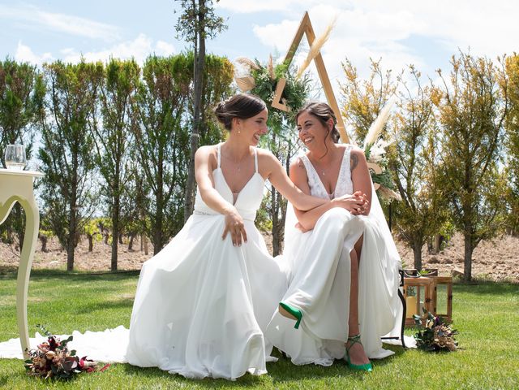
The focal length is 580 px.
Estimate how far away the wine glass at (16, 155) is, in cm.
410.2
